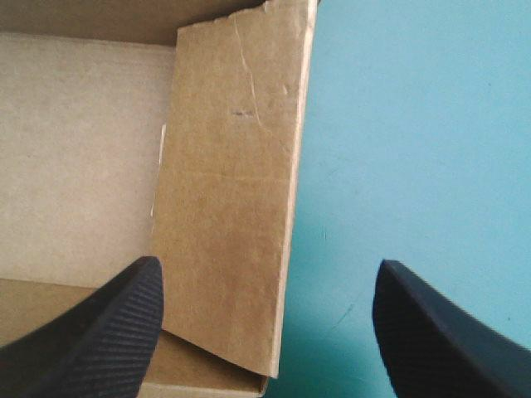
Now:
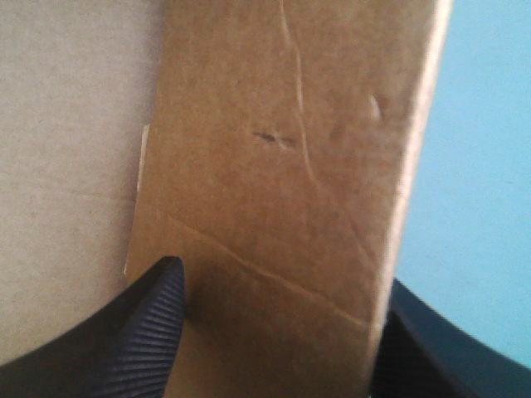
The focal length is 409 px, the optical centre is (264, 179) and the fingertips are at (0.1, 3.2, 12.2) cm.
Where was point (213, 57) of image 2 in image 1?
[206, 81]
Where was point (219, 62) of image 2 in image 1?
[210, 83]
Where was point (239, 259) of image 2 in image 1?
[226, 177]
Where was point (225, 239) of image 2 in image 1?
[218, 170]
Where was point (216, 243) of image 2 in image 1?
[212, 174]
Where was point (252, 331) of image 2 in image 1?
[236, 208]
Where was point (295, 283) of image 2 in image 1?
[256, 176]
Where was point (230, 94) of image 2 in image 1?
[217, 97]
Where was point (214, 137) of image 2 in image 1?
[209, 120]
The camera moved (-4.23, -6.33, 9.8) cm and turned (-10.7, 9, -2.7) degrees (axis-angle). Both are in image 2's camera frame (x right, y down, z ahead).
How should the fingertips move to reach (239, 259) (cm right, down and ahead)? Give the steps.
Match in image 1: (226, 177)
Lens distortion: small
Without the rotation = (226, 177) rotated by (10.7, -9, 2.7) degrees = (160, 95)
Shift in y = 95 − 259 = -164 px
Pixels from centre = 95 − 179 = -84 px
Depth = (focal length × move down − pixels from centre × move ahead) / shift = (409 × (-6.33) − (-84) × 9.8) / (-164) = (-2588.97 − (-823.2)) / (-164) = -1765.77 / (-164) = 10.8 cm
Right of the camera = (x − centre x) × depth / focal length = (239 − 264) × 10.8 / 409 = -0.7 cm
Down from the camera = (y − centre y) × depth / focal length = (259 − 179) × 10.8 / 409 = 2.1 cm
From the fingertips = (right, down, depth) − fingertips = (-0.7, 2.1, 10.8) − (0.1, 3.2, 12.2) = (-0.8, -1.1, -1.4) cm
Between the fingers? maybe
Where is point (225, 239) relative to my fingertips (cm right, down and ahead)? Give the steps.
Match in image 1: (218, 170)
Lens distortion: small
Without the rotation = (218, 170) rotated by (10.7, -9, 2.7) degrees = (152, 87)
Shift in y = 87 − 239 = -152 px
Pixels from centre = 87 − 179 = -92 px
Depth = (focal length × move down − pixels from centre × move ahead) / shift = (409 × (-6.33) − (-92) × 9.8) / (-152) = (-2588.97 − (-901.6)) / (-152) = -1687.37 / (-152) = 11.1 cm
Right of the camera = (x − centre x) × depth / focal length = (225 − 264) × 11.1 / 409 = -1.1 cm
Down from the camera = (y − centre y) × depth / focal length = (239 − 179) × 11.1 / 409 = 1.6 cm
From the fingertips = (right, down, depth) − fingertips = (-1.1, 1.6, 11.1) − (0.1, 3.2, 12.2) = (-1.2, -1.6, -1.1) cm
Between the fingers? no
